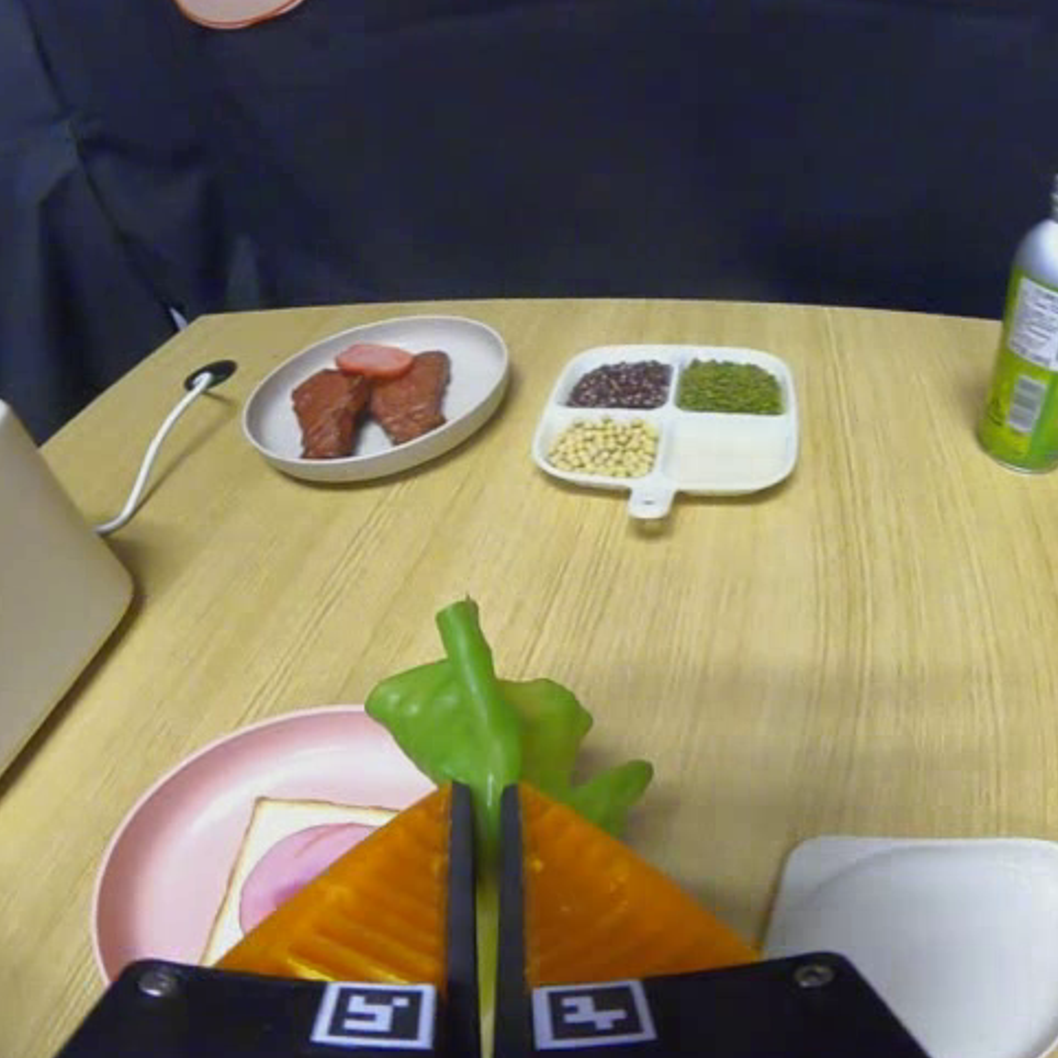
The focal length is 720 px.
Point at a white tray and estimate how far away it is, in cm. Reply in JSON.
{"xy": [727, 453], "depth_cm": 42.4}
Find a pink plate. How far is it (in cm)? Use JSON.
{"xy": [319, 753], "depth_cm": 28.9}
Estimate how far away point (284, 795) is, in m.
0.277
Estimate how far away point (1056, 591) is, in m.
0.293
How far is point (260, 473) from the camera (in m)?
0.523
